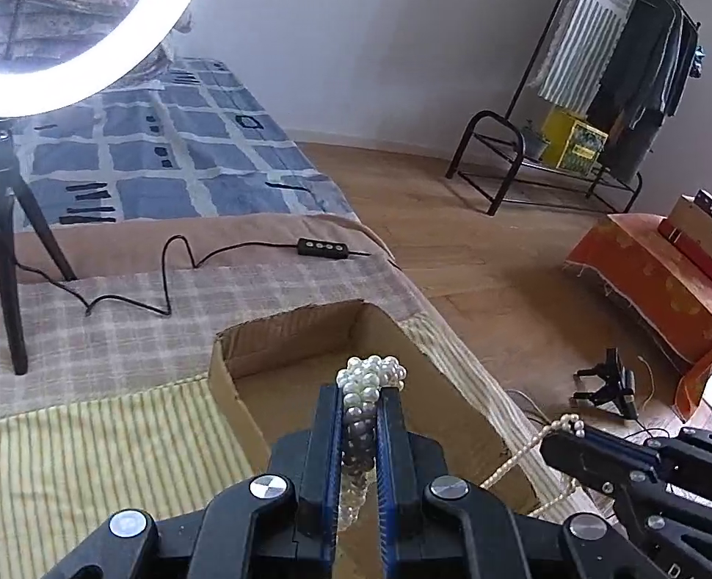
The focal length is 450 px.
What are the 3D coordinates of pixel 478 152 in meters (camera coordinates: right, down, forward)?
(0.639, -0.710, 2.218)

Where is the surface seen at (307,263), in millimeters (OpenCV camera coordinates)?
(-62, -33, 570)

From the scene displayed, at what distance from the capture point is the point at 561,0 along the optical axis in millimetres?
1433

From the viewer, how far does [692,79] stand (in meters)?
2.185

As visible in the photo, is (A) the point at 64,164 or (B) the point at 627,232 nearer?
(A) the point at 64,164

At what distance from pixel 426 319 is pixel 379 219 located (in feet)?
3.161

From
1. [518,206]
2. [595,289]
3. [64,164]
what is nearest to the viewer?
[64,164]

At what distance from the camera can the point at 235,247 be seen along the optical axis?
0.543m

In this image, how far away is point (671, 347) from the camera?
131.0 cm

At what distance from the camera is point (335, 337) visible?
447 millimetres

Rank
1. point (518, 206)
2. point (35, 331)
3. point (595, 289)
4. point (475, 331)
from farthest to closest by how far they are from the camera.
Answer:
point (518, 206) → point (595, 289) → point (475, 331) → point (35, 331)

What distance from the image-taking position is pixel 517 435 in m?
0.445

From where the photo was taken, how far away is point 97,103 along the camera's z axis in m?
0.814

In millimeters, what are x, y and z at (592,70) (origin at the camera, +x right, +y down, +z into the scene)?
(1106, -1016, 1726)

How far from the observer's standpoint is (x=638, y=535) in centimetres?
11.5

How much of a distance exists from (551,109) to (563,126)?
10.2 centimetres

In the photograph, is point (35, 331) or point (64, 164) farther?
point (64, 164)

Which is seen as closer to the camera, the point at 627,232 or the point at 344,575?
the point at 344,575

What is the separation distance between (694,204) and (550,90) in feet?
2.589

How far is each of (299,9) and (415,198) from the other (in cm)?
84.9

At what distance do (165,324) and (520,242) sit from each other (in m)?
1.570

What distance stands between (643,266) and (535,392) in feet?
2.456

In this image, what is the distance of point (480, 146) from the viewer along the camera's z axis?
2.213m
